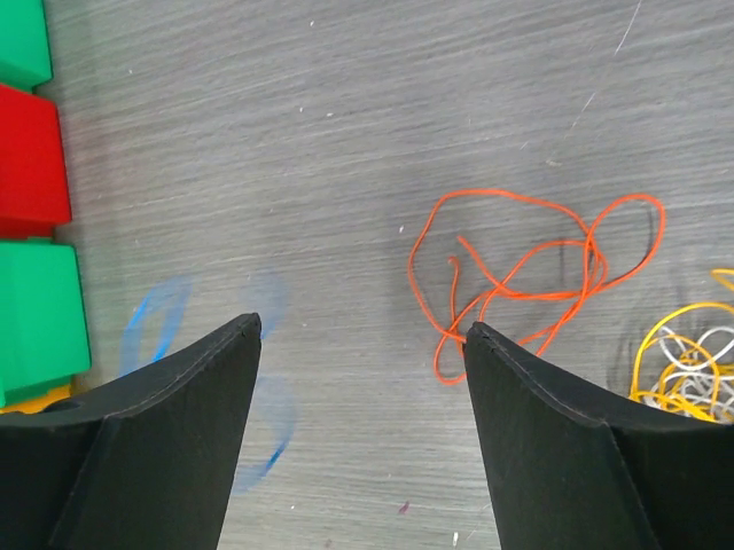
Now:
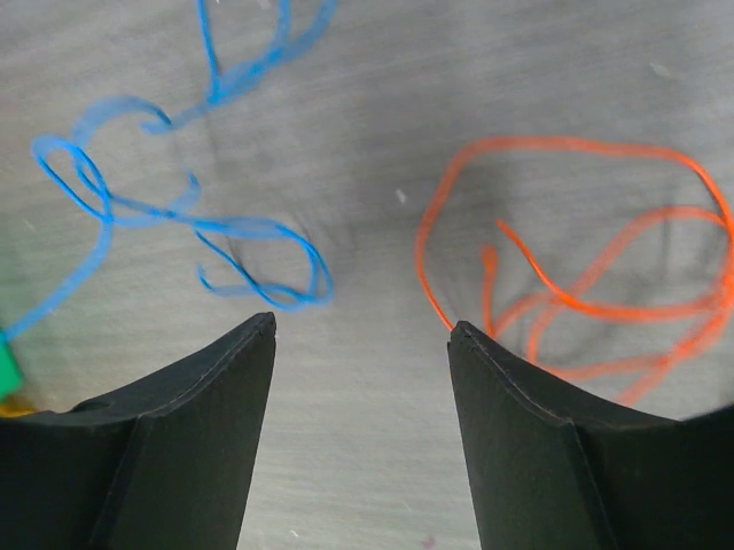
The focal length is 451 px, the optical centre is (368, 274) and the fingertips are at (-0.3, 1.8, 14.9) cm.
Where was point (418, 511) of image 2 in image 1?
[397, 478]
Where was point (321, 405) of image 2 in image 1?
[330, 383]
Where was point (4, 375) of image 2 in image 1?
[79, 359]
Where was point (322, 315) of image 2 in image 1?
[338, 310]
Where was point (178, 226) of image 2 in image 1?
[247, 243]
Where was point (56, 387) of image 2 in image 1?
[115, 372]
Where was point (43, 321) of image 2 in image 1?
[125, 316]
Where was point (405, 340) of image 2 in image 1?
[397, 329]
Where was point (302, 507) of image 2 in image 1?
[302, 478]
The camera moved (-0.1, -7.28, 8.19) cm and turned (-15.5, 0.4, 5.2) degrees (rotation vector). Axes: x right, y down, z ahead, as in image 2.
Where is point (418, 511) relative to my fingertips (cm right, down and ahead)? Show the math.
Match in image 1: (397, 478)
Lens distortion: small
Without the rotation = (397, 478) rotated by (15.5, -0.4, -5.2) degrees = (403, 341)
Parallax in y = 341 - 511 = -170 px
Pixels from centre = 341 - 274 = 67 px
Depth = (focal length × move down - pixels from centre × move ahead) / parallax = (451 × (-7.28) - 67 × 8.19) / (-170) = (-3283.28 - 548.73) / (-170) = -3832.01 / (-170) = 22.5 cm
Right of the camera ≈ 2.5 cm
Down from the camera ≈ 12.0 cm
Offset = (right, down, depth) - fingertips = (2.5, 12.0, 22.5) - (-0.3, 1.8, 14.9) = (2.8, 10.2, 7.6) cm
Would the fingertips close on that exact spot? no
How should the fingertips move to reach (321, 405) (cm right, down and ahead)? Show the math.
Match in image 1: (330, 383)
Lens distortion: small
Without the rotation = (330, 383) rotated by (15.5, -0.4, -5.2) degrees = (332, 262)
Parallax in y = 262 - 405 = -143 px
Pixels from centre = 262 - 274 = -12 px
Depth = (focal length × move down - pixels from centre × move ahead) / parallax = (451 × (-7.28) - (-12) × 8.19) / (-143) = (-3283.28 - (-98.28)) / (-143) = -3185 / (-143) = 22.3 cm
Right of the camera = (x - centre x) × depth / focal length = (321 - 368) × 22.3 / 451 = -2.3 cm
Down from the camera = (y - centre y) × depth / focal length = (405 - 274) × 22.3 / 451 = 6.5 cm
Offset = (right, down, depth) - fingertips = (-2.3, 6.5, 22.3) - (-0.3, 1.8, 14.9) = (-2.0, 4.7, 7.4) cm
Would the fingertips close on that exact spot? no
